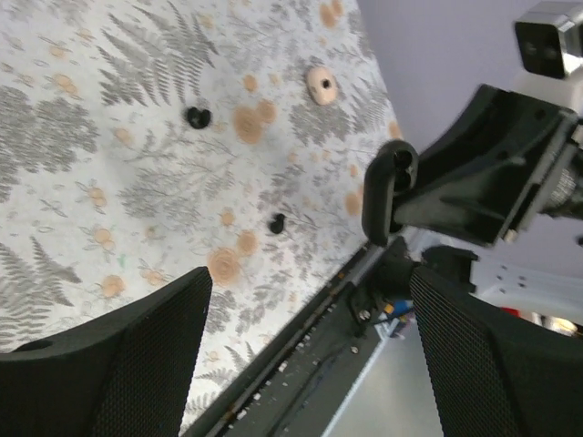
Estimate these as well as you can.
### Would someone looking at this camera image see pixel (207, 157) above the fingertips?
Yes.

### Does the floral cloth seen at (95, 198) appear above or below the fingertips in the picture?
In the picture, the floral cloth seen at (95, 198) is above the fingertips.

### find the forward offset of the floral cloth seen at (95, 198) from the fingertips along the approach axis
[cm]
14.7 centimeters ahead.

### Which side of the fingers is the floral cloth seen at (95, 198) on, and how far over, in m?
About 0.187 meters left.

